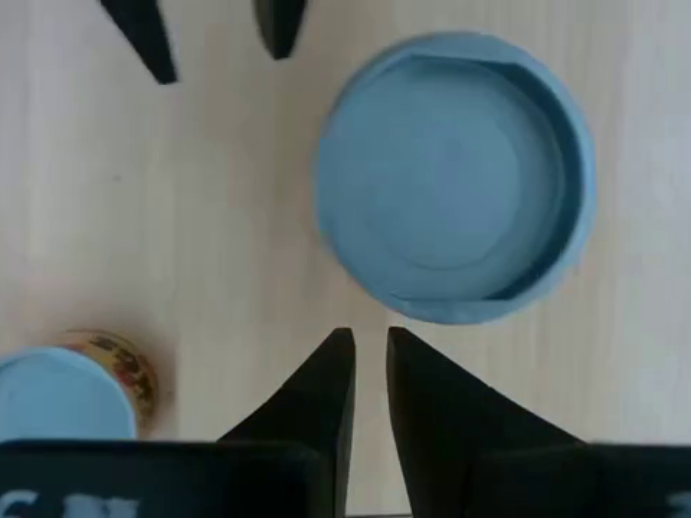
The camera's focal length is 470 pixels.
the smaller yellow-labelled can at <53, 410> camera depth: 0.17 metres
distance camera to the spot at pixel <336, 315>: 0.16 metres
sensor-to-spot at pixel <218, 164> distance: 0.20 metres
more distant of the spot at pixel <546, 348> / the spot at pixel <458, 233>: The spot at pixel <546, 348>
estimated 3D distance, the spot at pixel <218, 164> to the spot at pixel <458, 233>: 0.12 metres
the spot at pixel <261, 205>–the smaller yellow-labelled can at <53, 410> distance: 0.11 metres
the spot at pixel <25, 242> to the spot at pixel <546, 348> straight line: 0.21 metres
